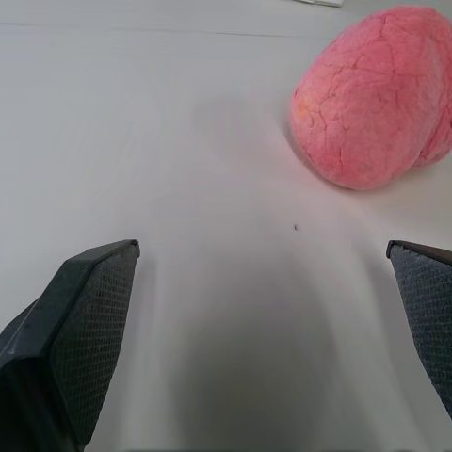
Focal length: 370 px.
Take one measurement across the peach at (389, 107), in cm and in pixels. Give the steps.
Physical size ≈ 6.5 cm
Edge pixels: (333, 39), (434, 162)
Apparent size = sqrt((434 - 333)^2 + (162 - 39)^2) = 159 px
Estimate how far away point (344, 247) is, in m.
0.133
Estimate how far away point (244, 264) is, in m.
0.124
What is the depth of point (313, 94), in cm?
14.3
